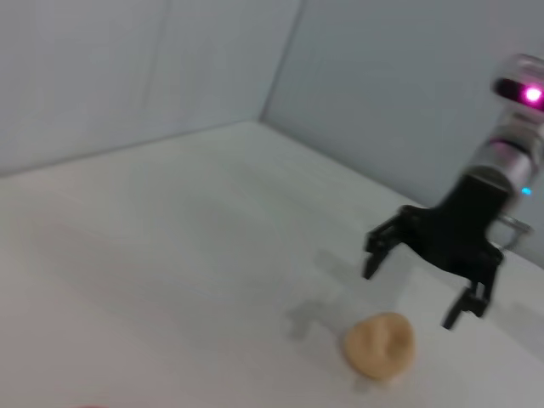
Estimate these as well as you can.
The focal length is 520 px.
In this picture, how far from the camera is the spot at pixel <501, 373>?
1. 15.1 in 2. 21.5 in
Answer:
2.
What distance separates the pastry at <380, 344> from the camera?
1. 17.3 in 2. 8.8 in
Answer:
1.
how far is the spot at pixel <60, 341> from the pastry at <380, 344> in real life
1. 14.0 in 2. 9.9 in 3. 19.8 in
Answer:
2.
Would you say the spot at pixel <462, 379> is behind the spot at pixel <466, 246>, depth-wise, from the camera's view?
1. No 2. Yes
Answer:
2.
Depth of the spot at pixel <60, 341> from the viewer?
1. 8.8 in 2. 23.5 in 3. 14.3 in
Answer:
3.
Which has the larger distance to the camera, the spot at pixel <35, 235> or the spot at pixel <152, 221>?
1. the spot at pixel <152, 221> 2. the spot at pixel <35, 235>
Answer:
1.
